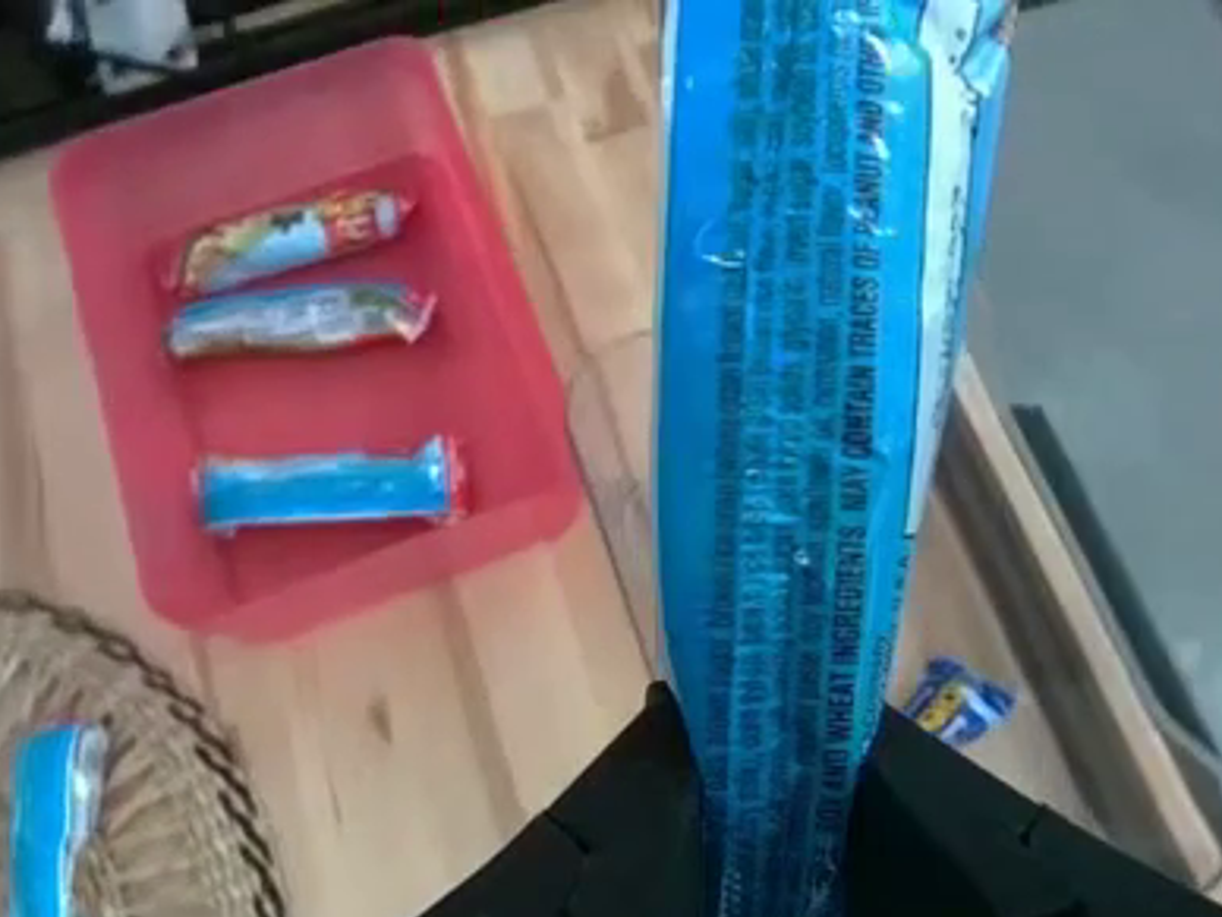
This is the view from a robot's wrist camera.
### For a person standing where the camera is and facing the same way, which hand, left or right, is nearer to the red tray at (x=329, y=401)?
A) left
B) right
A

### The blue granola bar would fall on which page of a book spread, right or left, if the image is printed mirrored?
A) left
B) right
A

